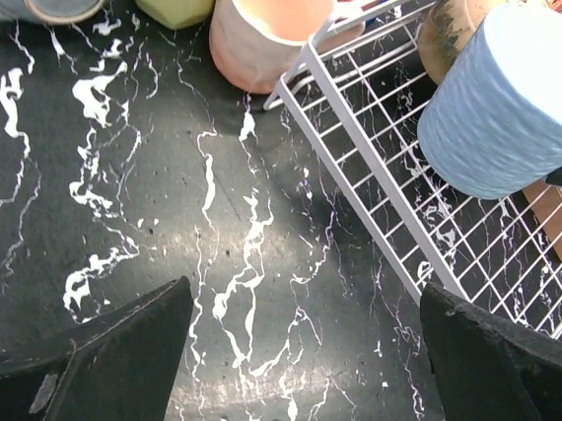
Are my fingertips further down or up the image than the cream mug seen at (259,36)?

The fingertips are further down in the image.

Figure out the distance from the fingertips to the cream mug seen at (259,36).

The cream mug seen at (259,36) is 0.208 m away.

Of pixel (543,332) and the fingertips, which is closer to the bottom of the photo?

Pixel (543,332) is nearer the bottom of the photo than the fingertips.

